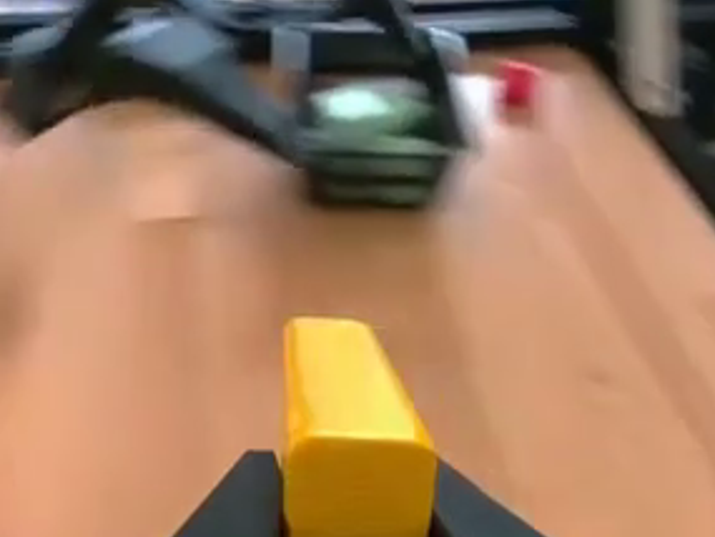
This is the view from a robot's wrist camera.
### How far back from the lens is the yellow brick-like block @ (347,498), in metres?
That's 0.079m.

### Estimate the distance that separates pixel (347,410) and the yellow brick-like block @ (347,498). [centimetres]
Approximately 1.1cm.

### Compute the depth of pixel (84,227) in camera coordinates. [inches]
I'd say 19.8in.

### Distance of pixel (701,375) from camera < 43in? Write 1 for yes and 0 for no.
1

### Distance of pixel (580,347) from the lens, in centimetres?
Close to 46.2cm.

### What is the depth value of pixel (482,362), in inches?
About 17.6in from the camera.

